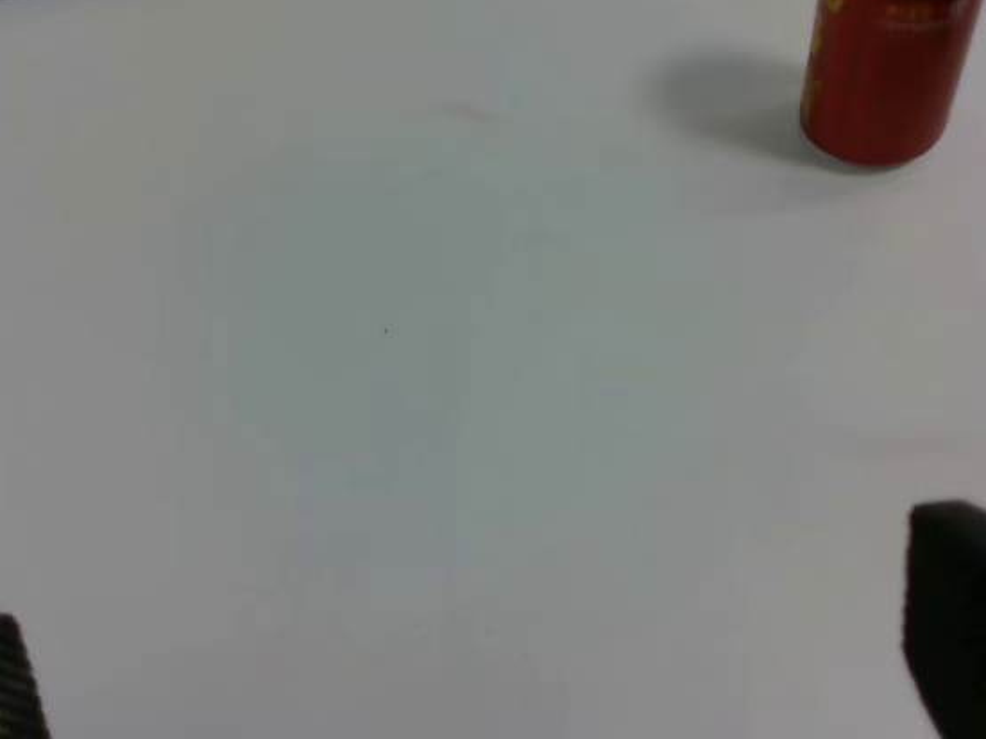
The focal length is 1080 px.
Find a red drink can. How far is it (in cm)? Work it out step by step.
Pixel: (895, 24)
Edges: (817, 7), (972, 33)
Apparent size = sqrt((972 - 817)**2 + (33 - 7)**2) = 157 px
Real size ~ 5.8 cm
Distance from the camera = focal length * real size / apparent size = 1080 * 5.8 / 157 = 39.9 cm
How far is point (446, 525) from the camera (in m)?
0.384
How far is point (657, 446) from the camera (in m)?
0.395
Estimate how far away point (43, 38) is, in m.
0.568
